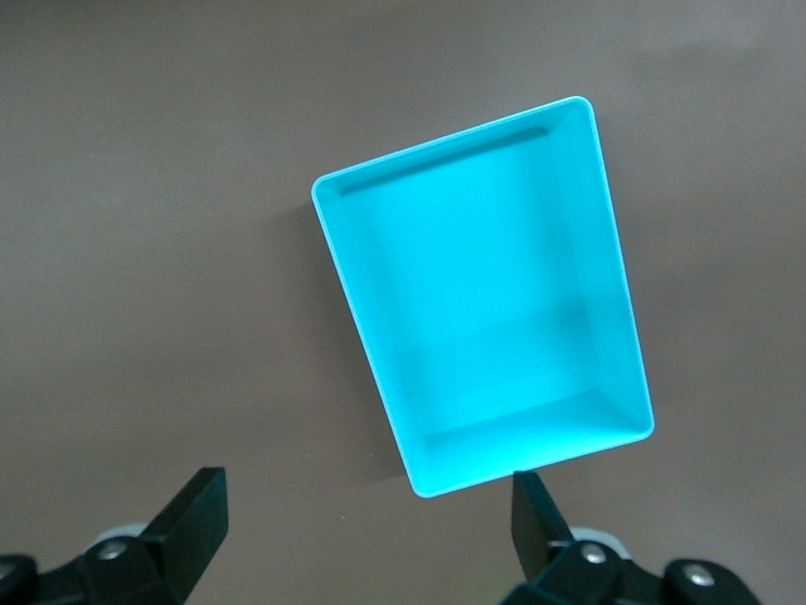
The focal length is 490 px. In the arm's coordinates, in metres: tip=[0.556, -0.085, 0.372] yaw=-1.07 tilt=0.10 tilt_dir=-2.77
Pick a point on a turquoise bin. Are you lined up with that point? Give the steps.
Turquoise bin: at (603, 289)
Spot straight below the gripper: (396, 285)
Offset right in the image ≈ 0.200 m
Offset up in the image ≈ 0.005 m
Image right, in the arm's axes = (cos(yaw), sin(yaw)) = (cos(-1.07), sin(-1.07)) = (0.480, -0.877)
Image up, in the arm's axes = (-sin(yaw), cos(yaw)) = (0.877, 0.480)
Move = offset right × image right + offset up × image up = 0.200 × (0.480, -0.877) + 0.005 × (0.877, 0.480) = (0.100, -0.173) m
Target = tip + move = (0.556, -0.085) + (0.100, -0.173) = (0.656, -0.258) m
Length of the move = √(0.100² + (-0.173)²) = 0.200 m
Lined up (within 0.02 m)? 0.200 ≥ 0.02, so no
